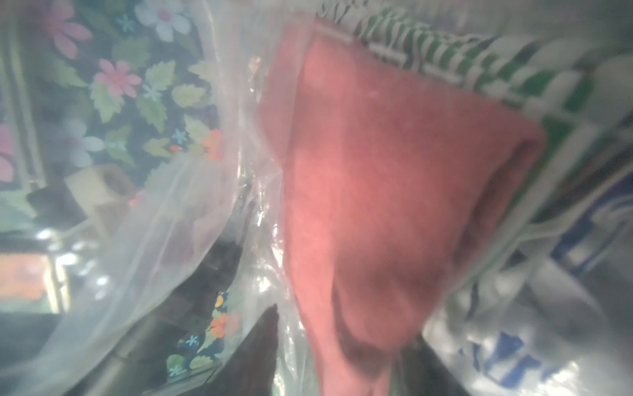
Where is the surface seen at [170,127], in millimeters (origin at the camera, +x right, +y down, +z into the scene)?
(-360, -148, 524)

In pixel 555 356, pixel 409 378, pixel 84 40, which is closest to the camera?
pixel 409 378

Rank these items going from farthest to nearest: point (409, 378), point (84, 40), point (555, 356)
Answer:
point (84, 40), point (555, 356), point (409, 378)

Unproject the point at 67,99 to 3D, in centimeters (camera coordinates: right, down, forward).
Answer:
(-50.0, -17.2, 43.3)

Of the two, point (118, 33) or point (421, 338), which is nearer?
point (421, 338)

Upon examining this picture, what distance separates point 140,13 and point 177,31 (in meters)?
0.063

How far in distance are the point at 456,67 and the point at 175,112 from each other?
0.606 m

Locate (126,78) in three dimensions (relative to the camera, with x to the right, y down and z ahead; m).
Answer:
(-0.414, -0.226, 0.465)

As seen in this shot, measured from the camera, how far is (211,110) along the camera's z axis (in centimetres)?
55.3

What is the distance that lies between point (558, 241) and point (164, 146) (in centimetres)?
65.8

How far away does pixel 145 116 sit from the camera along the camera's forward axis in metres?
0.497

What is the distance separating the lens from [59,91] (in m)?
0.426

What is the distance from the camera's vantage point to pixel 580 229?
0.255 ft

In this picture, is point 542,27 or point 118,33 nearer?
point 542,27

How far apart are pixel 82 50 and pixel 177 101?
16.3 cm

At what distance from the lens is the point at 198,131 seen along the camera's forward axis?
0.552 m

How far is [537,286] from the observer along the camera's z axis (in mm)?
89

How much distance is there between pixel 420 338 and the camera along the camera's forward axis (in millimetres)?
73

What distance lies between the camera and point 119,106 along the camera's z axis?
1.549 feet

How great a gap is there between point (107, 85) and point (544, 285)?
2.262 feet

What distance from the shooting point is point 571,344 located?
8.2cm

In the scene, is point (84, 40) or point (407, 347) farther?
point (84, 40)
